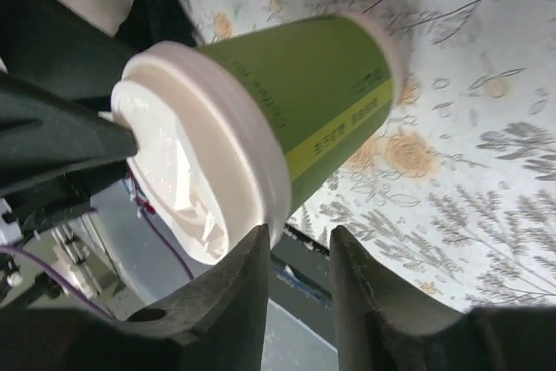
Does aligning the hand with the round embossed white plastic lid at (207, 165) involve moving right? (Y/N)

N

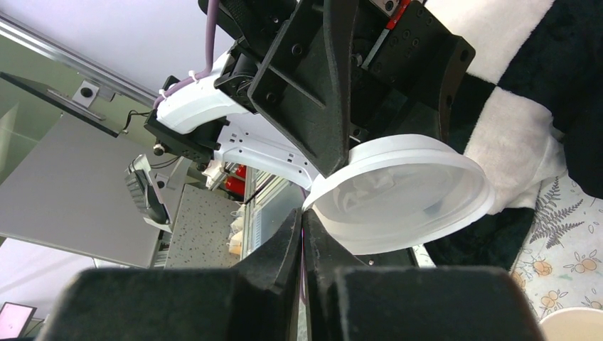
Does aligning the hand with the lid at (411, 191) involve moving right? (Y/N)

Y

